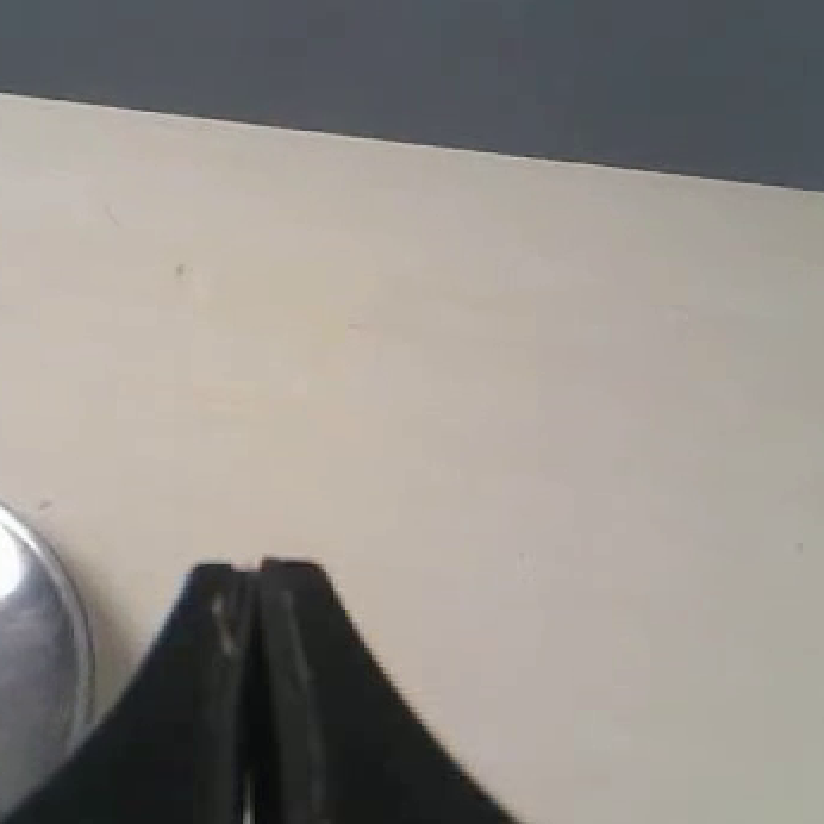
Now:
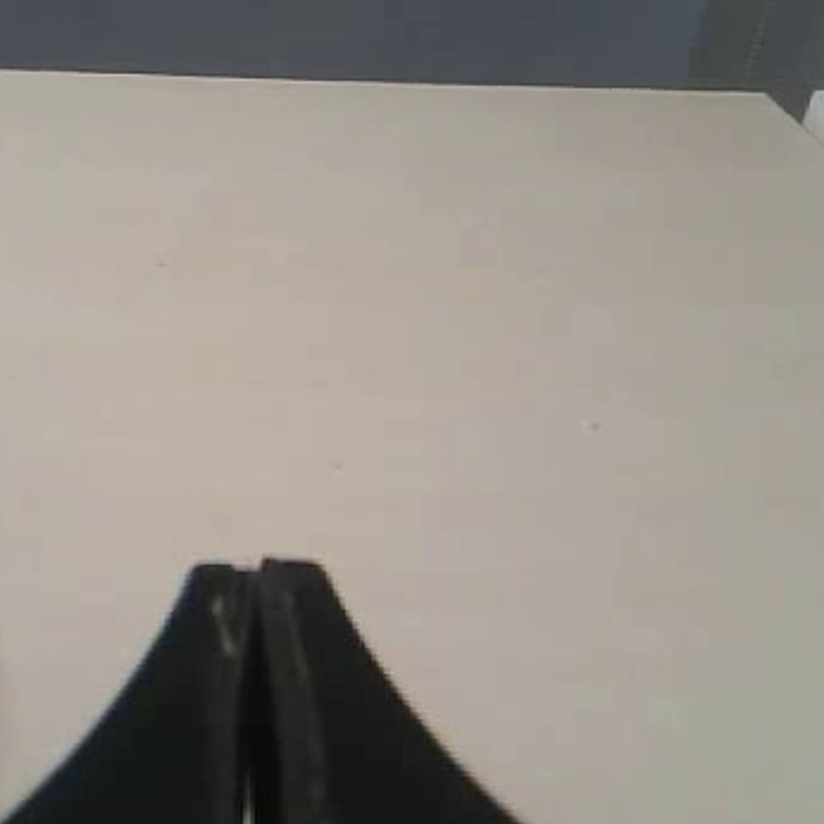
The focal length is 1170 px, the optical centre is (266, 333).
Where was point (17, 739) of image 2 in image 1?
hidden
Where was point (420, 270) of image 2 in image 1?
[615, 359]
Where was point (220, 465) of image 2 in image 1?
[401, 534]
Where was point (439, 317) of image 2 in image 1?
[633, 411]
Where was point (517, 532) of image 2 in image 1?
[708, 645]
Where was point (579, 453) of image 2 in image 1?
[778, 571]
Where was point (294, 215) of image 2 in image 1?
[488, 290]
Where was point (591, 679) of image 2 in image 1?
[781, 813]
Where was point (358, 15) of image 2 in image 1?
[558, 95]
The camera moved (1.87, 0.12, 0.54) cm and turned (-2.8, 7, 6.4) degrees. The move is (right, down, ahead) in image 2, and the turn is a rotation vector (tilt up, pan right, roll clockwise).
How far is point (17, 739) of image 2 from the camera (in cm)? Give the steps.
Same point in image 1: hidden, so can't triangulate
Depth by eye ≈ 30.5 cm
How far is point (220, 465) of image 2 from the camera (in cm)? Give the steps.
Same point in image 1: (401, 534)
Lens distortion: small
With the camera's turn undone = (401, 534) rotated by (2.8, -7, -6.4) degrees = (275, 466)
Shift in x = 275 − 220 = 55 px
Pixels from centre = 275 − 266 = 9 px
Depth = (focal length × move right − pixels from centre × move ahead) ÷ shift = (1170 × 1.87 − 9 × 0.54) ÷ 55 = (2187.9 − 4.86) ÷ 55 = 2183.04 ÷ 55 = 39.7 cm
